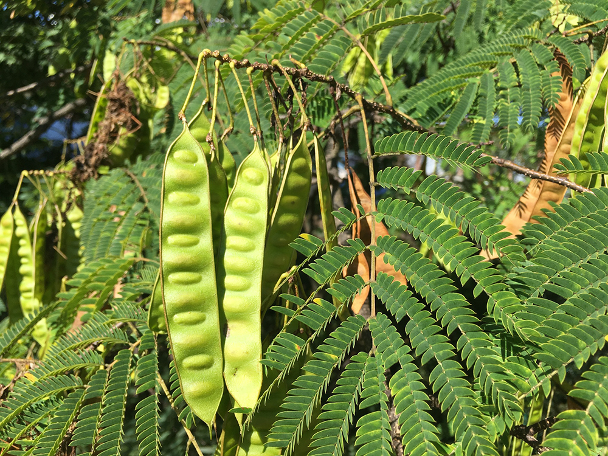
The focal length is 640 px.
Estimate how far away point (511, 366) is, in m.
0.244
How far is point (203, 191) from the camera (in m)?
0.290
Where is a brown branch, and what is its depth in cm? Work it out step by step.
Pixel: (366, 104)
Edges: (140, 41), (587, 190)
Apparent size = sqrt((587 - 140)^2 + (190 - 41)^2) = 471 px
True size: about 24.1 cm
Distance = focal length * true size / apparent size = 640 * 24.1 / 471 = 32.7 cm
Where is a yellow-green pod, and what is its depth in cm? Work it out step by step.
Pixel: (191, 276)
Edges: (184, 123), (208, 425)
Apparent size = sqrt((208 - 184)^2 + (425 - 123)^2) = 303 px
True size: about 13.3 cm
Distance = focal length * true size / apparent size = 640 * 13.3 / 303 = 28.1 cm
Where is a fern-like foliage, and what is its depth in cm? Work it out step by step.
Pixel: (455, 210)
Edges: (390, 167), (525, 257)
Apparent size = sqrt((525 - 390)^2 + (257 - 167)^2) = 162 px
True size: about 7.1 cm
Distance = focal length * true size / apparent size = 640 * 7.1 / 162 = 28.0 cm
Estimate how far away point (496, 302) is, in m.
0.252
